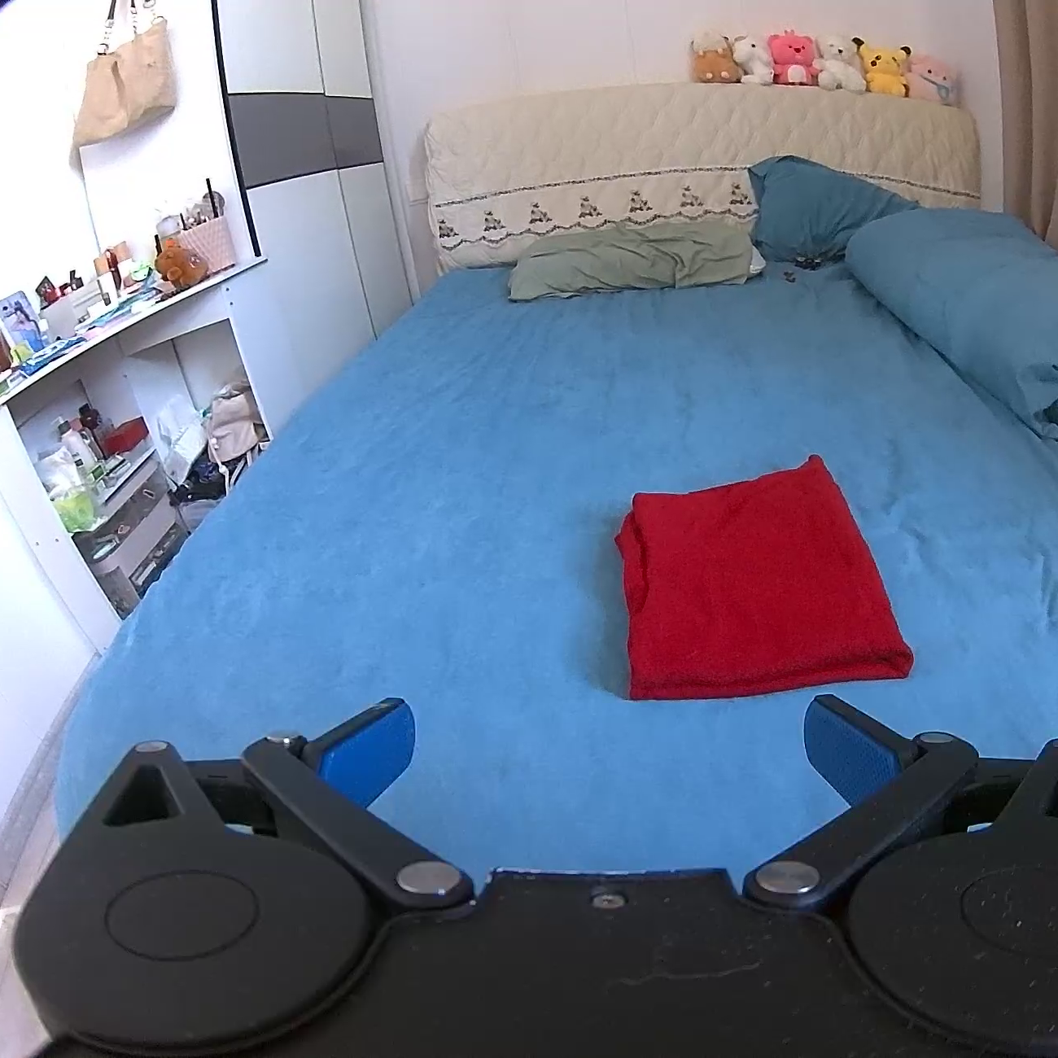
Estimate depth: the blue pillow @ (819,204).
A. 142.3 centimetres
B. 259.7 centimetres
A. 142.3 centimetres
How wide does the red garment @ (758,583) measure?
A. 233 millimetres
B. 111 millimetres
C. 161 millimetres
A. 233 millimetres
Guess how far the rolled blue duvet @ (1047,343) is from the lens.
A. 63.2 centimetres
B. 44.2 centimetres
A. 63.2 centimetres
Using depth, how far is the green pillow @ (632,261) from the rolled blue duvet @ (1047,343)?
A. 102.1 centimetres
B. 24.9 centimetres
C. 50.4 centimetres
A. 102.1 centimetres
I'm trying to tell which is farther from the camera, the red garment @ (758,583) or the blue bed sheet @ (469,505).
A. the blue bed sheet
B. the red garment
A. the blue bed sheet
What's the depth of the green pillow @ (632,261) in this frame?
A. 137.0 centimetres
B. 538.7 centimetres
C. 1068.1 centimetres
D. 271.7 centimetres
A. 137.0 centimetres
